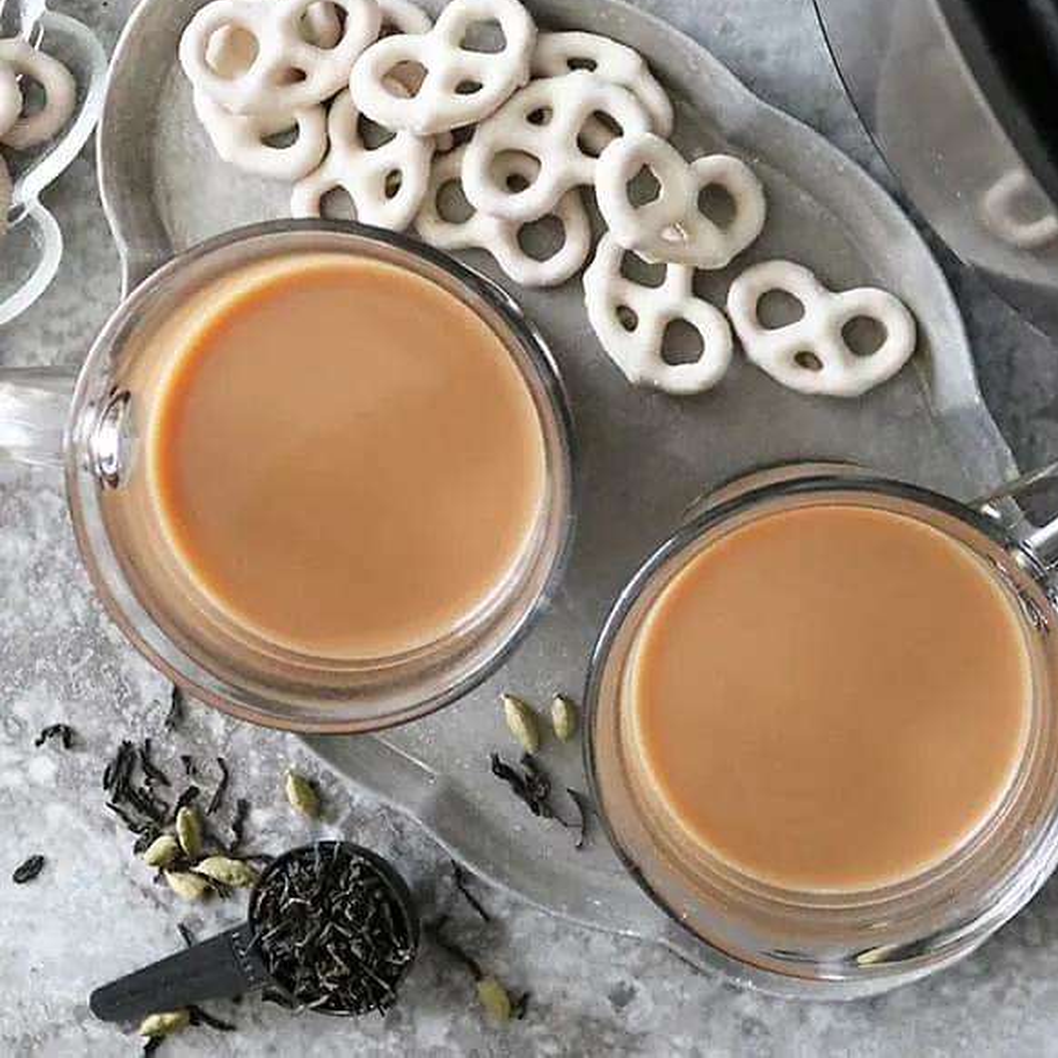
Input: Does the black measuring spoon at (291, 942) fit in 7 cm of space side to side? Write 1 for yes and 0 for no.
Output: 1
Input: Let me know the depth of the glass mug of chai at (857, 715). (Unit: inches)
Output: 19.8
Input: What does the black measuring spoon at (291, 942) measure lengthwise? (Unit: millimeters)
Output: 64
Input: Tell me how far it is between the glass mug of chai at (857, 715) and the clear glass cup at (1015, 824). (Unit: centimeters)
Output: 3.5
